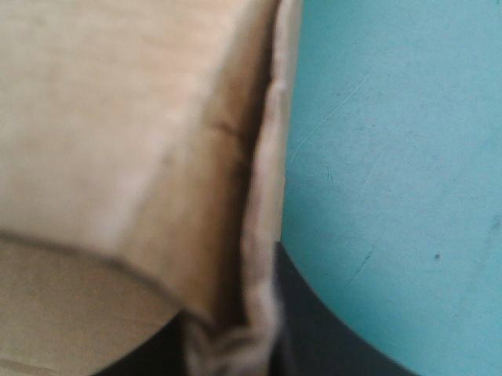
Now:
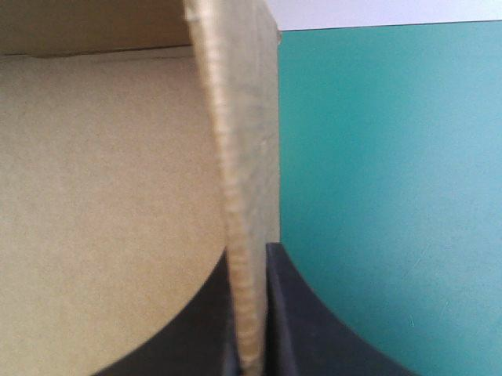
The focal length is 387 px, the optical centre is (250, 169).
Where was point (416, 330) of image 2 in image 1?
[332, 188]
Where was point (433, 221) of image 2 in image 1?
[382, 36]
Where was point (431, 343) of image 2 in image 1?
[350, 207]
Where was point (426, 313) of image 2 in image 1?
[350, 165]
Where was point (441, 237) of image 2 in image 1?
[390, 59]
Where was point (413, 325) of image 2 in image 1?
[329, 181]
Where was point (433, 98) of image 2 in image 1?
out of view
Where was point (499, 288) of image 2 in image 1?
[463, 133]
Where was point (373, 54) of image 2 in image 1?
out of view
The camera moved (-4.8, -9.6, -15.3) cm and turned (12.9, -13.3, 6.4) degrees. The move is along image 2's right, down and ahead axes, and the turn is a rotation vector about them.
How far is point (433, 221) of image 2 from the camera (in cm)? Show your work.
Same point in image 1: (382, 36)
Lens distortion: small
Without the rotation = (382, 36) rotated by (-12.9, 13.3, -6.4) degrees = (469, 100)
Parallax in y = 100 − 221 = -121 px
Pixels from centre = 100 − 169 = -69 px
Depth = (focal length × move down − pixels from centre × move ahead) / parallax = (387 × (-9.6) − (-69) × (-15.3)) / (-121) = (-3715.2 − 1055.7) / (-121) = -4770.9 / (-121) = 39.4 cm
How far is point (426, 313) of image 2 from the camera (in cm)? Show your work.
Same point in image 1: (350, 165)
Lens distortion: small
Without the rotation = (350, 165) rotated by (-12.9, 13.3, -6.4) degrees = (461, 239)
Parallax in y = 239 − 313 = -74 px
Pixels from centre = 239 − 169 = 70 px
Depth = (focal length × move down − pixels from centre × move ahead) / parallax = (387 × (-9.6) − 70 × (-15.3)) / (-74) = (-3715.2 − (-1071)) / (-74) = -2644.2 / (-74) = 35.7 cm
